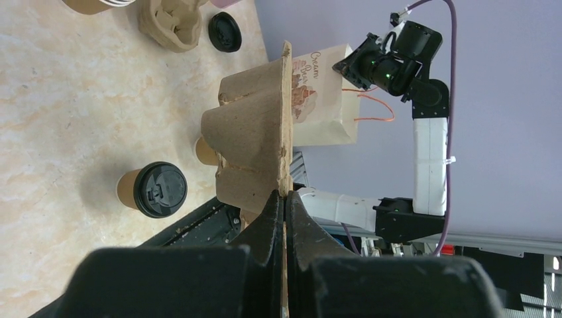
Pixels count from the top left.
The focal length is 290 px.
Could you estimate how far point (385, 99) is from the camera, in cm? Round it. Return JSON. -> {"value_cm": 83}
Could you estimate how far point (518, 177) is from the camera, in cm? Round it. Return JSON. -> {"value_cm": 73}
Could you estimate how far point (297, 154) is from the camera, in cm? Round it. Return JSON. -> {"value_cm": 101}
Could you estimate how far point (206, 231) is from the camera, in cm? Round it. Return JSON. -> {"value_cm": 64}
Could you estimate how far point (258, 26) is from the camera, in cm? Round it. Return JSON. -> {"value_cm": 85}
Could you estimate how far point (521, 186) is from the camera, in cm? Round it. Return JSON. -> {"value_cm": 73}
